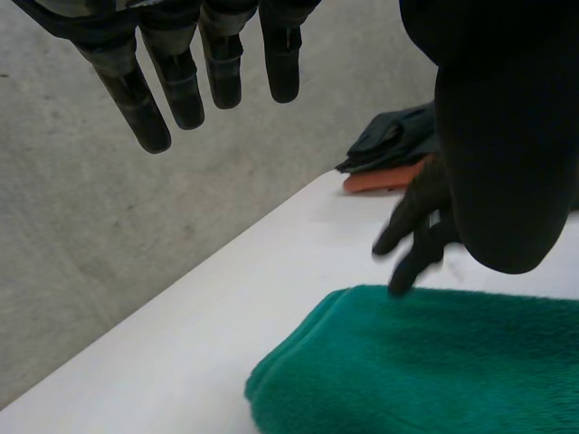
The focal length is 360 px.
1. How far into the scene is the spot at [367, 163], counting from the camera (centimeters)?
62.9
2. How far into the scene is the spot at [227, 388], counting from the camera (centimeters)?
35.1
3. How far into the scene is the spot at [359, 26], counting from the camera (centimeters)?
112.0
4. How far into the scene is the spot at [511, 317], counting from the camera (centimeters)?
25.8
